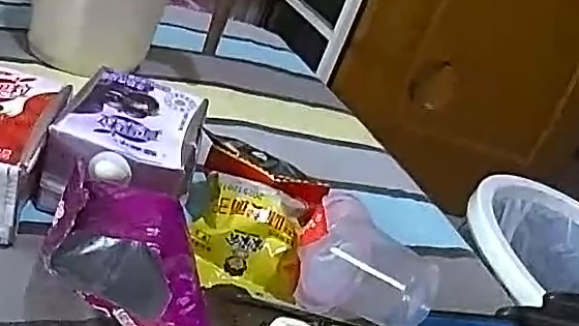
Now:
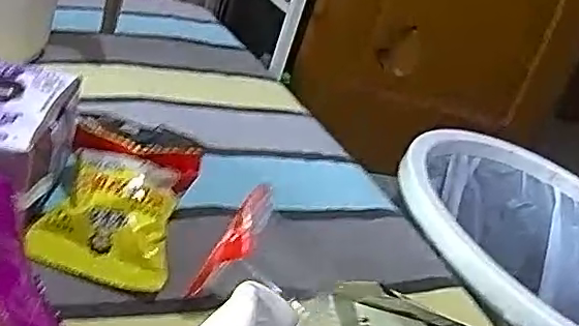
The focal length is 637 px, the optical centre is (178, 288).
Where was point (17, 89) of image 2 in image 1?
[151, 105]
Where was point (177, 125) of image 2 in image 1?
[279, 153]
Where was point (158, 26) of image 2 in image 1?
[241, 49]
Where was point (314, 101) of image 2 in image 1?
hidden
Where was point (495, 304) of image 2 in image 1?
out of view
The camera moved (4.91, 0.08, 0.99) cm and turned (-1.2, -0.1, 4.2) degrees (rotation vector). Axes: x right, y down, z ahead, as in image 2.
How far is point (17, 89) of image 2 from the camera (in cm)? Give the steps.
Match in image 1: (151, 105)
Lens distortion: too large to triangulate
Estimated depth ≈ 24.2 cm
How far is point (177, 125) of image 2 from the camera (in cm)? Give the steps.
Match in image 1: (279, 153)
Lens distortion: small
Corrected for the turn = (279, 153) rotated by (1.2, 0.1, -4.2) degrees = (270, 132)
Shift in x = 270 - 177 = 93 px
Pixels from centre = 270 - 178 = 92 px
Depth = (focal length × move right - pixels from centre × move ahead) / shift = (637 × 4.91 - 92 × 0.99) / 93 = (3127.67 - 91.08) / 93 = 3036.59 / 93 = 32.7 cm
